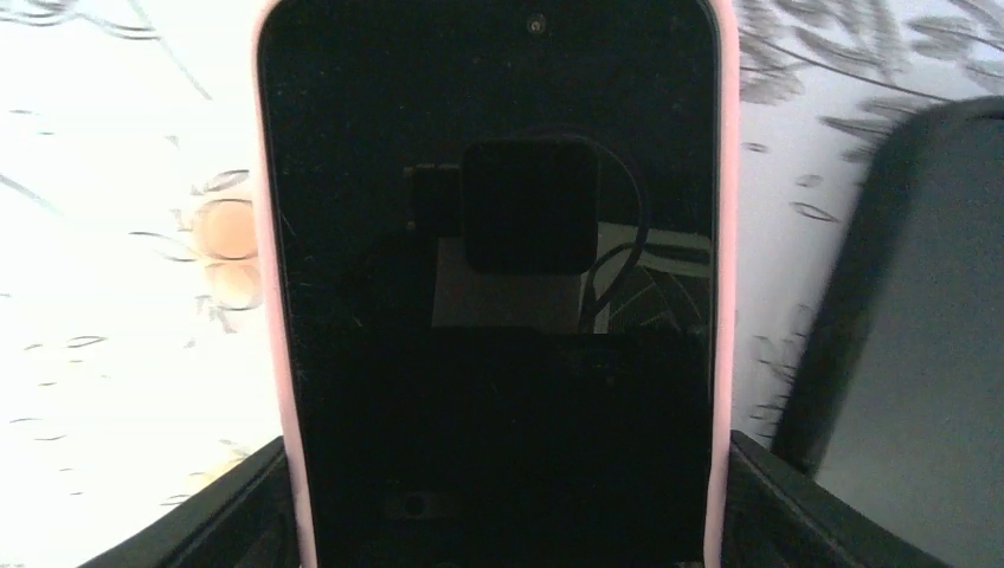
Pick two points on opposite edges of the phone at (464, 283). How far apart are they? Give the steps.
Real size ~ 7.5 cm
Endpoints: (266, 283), (733, 283)
Size in the image = 733 - 266 = 467 px
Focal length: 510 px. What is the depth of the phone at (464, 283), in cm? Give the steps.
Distance from the camera = focal length * real size / size in the image = 510 * 7.5 / 467 = 8.2 cm
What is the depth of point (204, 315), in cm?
9.0
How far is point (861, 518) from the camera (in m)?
0.062
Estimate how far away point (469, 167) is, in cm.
7.8
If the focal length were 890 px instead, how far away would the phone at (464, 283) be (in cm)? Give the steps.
Distance from the camera = focal length * real size / size in the image = 890 * 7.5 / 467 = 14.3 cm
